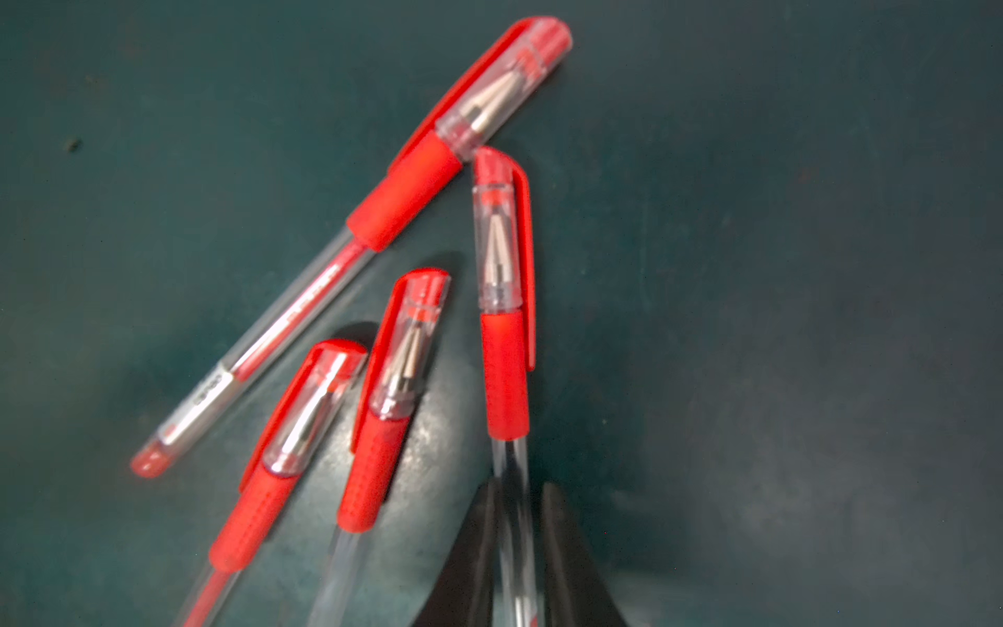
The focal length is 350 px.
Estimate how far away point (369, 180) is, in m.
0.092
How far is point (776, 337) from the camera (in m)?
0.092
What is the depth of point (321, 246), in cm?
9.4
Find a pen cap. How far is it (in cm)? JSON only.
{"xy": [510, 79], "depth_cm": 8.3}
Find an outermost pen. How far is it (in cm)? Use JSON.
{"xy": [395, 375], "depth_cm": 8.7}
